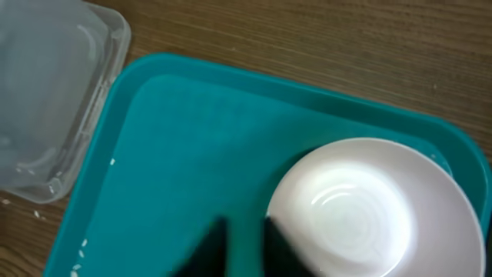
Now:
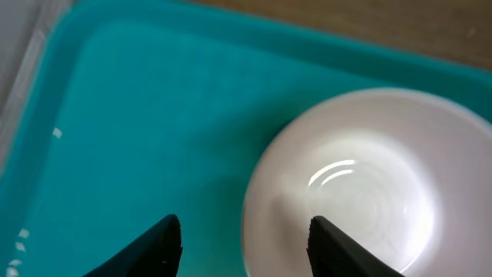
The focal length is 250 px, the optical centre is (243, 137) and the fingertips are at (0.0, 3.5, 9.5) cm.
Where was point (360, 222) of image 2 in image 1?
[353, 234]
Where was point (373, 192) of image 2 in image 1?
[364, 210]
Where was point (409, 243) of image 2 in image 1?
[391, 251]
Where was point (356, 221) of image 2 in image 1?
[350, 233]
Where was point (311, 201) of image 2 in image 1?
[315, 216]
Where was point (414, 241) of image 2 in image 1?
[395, 250]
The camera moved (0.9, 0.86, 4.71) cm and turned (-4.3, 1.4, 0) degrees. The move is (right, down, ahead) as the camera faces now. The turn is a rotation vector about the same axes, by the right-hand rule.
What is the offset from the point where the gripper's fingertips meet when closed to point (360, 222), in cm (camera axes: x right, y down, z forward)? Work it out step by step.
In image 1: (353, 234)
Lens distortion: small
Corrected for the turn = (353, 234) rotated by (4.3, -1.4, 0) degrees = (343, 212)
Parallax in x = 343 - 360 = -17 px
Pixels from centre = 343 - 243 = 100 px
Depth = (focal length · move right - pixels from centre · move ahead) / parallax = (250 · 0.9 - 100 · 4.71) / (-17) = (225 - 471) / (-17) = -246 / (-17) = 14.5 cm
Right of the camera = (x - centre x) · depth / focal length = (360 - 243) · 14.5 / 250 = 6.8 cm
Down from the camera = (y - centre y) · depth / focal length = (222 - 137) · 14.5 / 250 = 4.9 cm
From the fingertips = (right, down, depth) - fingertips = (6.8, 4.9, 14.5) - (0.0, 3.5, 9.5) = (6.8, 1.4, 5.0) cm
If I closed now, would that point be between the fingertips? no
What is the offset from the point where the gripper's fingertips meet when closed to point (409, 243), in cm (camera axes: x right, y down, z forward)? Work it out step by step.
In image 1: (391, 251)
Lens distortion: small
Corrected for the turn = (391, 251) rotated by (4.3, -1.4, 0) degrees = (379, 228)
Parallax in x = 379 - 409 = -30 px
Pixels from centre = 379 - 243 = 136 px
Depth = (focal length · move right - pixels from centre · move ahead) / parallax = (250 · 0.9 - 136 · 4.71) / (-30) = (225 - 640.56) / (-30) = -415.56 / (-30) = 13.9 cm
Right of the camera = (x - centre x) · depth / focal length = (409 - 243) · 13.9 / 250 = 9.2 cm
Down from the camera = (y - centre y) · depth / focal length = (243 - 137) · 13.9 / 250 = 5.9 cm
From the fingertips = (right, down, depth) - fingertips = (9.2, 5.9, 13.9) - (0.0, 3.5, 9.5) = (9.2, 2.4, 4.4) cm
If I closed now, would that point be between the fingertips? no
